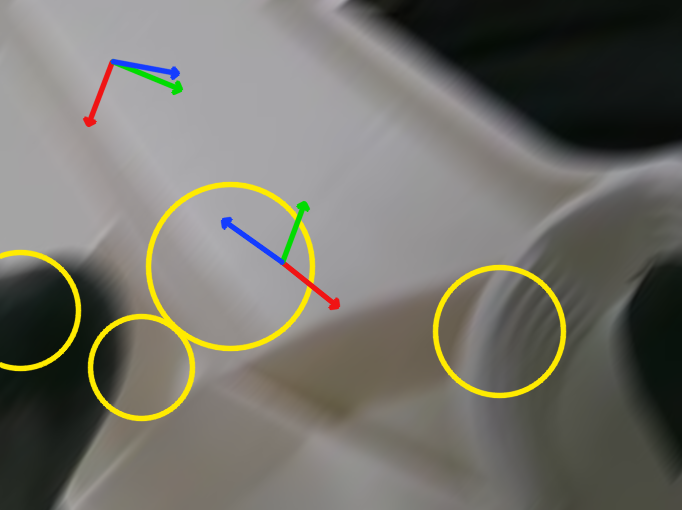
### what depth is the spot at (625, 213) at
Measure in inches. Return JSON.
{"value_in": 3.8}

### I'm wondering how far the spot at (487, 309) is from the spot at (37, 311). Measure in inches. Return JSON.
{"value_in": 2.0}

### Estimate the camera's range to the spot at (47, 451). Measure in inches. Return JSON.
{"value_in": 3.2}

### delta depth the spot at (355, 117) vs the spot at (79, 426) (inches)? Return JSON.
{"value_in": 2.2}

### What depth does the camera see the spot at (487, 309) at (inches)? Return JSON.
{"value_in": 4.0}

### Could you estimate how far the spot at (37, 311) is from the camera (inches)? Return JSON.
{"value_in": 3.2}

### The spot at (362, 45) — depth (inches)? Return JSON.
{"value_in": 5.6}

